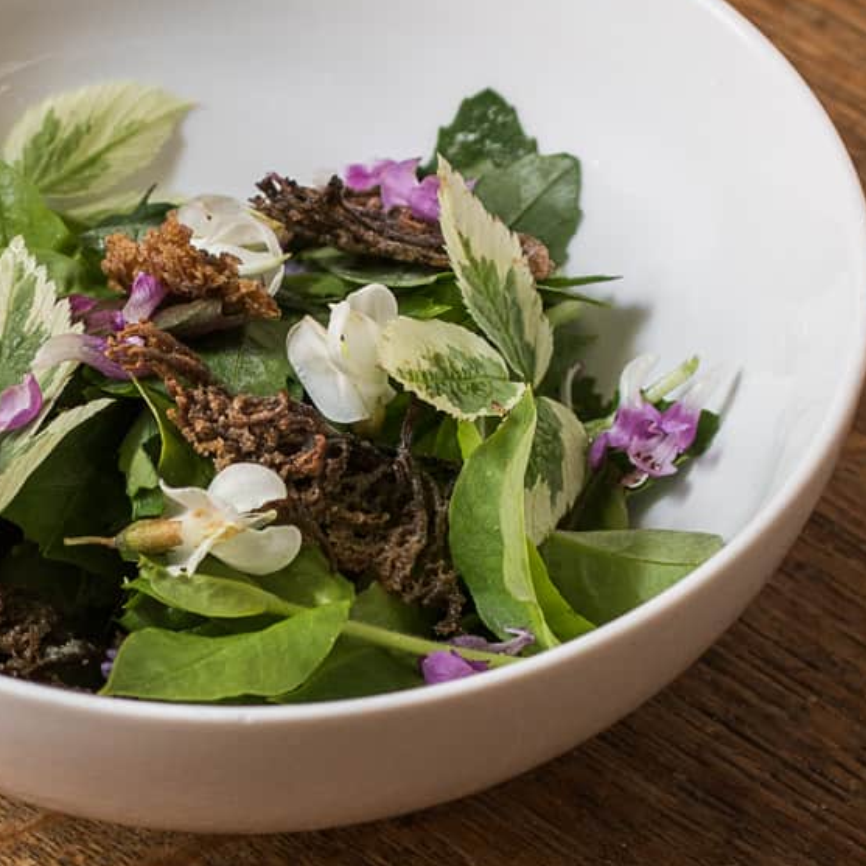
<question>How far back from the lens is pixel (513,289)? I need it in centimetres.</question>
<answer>38.8</answer>
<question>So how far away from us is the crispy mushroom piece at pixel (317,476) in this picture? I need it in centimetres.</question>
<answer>36.3</answer>
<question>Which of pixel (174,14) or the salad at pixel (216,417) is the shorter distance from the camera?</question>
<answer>salad at pixel (216,417)</answer>
